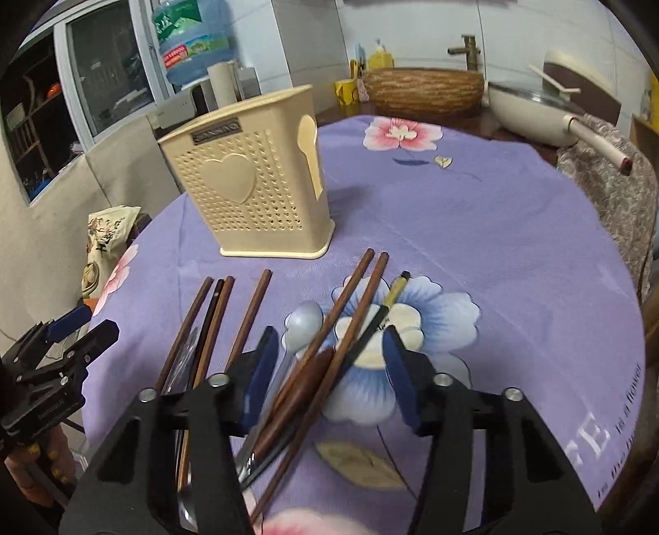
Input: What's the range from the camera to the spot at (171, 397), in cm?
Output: 6.8 centimeters
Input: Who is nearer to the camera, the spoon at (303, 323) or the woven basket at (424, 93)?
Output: the spoon
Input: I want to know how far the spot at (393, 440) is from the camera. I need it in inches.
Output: 4.8 inches
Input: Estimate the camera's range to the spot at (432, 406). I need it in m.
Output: 0.067 meters
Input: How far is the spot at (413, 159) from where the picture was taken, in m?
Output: 0.368 meters
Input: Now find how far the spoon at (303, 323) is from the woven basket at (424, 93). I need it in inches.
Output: 24.3 inches
